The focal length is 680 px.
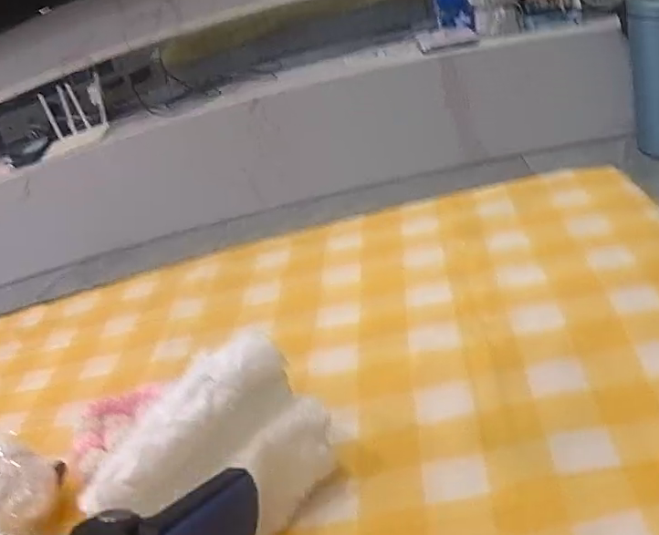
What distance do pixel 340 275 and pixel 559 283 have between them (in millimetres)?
165

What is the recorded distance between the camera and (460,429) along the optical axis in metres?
0.326

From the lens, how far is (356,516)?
300 millimetres

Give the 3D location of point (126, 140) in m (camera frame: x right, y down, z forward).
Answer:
(-0.554, -0.339, 1.765)

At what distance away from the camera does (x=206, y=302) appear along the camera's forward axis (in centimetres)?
53.3

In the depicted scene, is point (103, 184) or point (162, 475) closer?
point (162, 475)

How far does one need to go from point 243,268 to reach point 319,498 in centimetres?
27.9

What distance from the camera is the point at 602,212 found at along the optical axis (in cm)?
48.4

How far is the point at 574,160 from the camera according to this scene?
1618 millimetres

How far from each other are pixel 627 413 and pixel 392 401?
12.5cm

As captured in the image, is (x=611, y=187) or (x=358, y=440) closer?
(x=358, y=440)

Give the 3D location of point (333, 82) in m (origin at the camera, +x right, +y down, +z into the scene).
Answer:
(-0.001, -0.465, 1.684)

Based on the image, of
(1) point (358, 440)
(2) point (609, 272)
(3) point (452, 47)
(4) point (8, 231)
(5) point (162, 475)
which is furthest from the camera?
(4) point (8, 231)

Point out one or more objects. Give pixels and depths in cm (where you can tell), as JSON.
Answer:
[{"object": "pink cloth", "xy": [111, 416]}, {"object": "towel", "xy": [224, 431], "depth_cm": 29.4}]

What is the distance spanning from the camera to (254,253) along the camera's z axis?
1.917 ft

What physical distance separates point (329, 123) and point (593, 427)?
4.938 feet

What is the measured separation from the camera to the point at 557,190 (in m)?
0.538

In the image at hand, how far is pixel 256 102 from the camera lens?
171.4 centimetres
